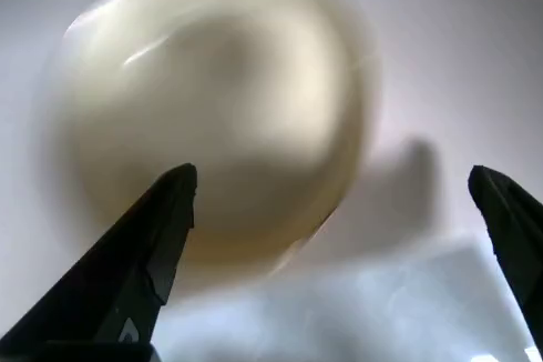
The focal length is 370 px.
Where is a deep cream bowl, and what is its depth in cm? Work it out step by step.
Pixel: (245, 72)
Endpoints: (69, 129), (364, 129)
Apparent span = 364 - 69 = 295 px
Real span ~ 15.3 cm
Depth = focal length * real span / apparent span = 370 * 15.3 / 295 = 19.2 cm
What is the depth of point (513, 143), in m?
0.15
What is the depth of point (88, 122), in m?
0.19
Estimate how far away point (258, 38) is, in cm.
18.0
